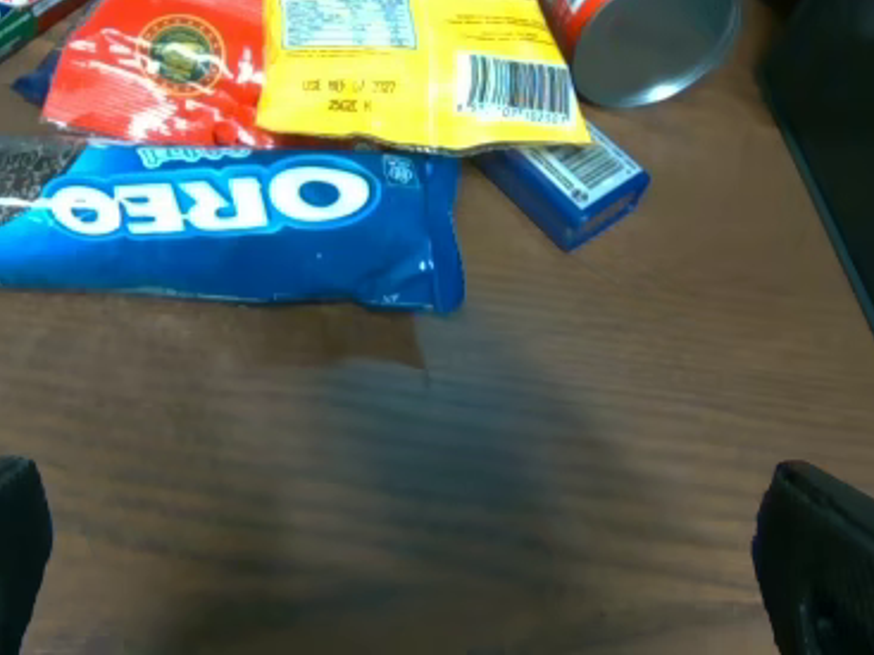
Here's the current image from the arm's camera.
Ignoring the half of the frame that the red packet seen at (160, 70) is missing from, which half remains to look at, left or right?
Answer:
left
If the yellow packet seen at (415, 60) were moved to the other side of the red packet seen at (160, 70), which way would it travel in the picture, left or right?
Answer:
left
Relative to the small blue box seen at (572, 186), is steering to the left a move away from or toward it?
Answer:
away from
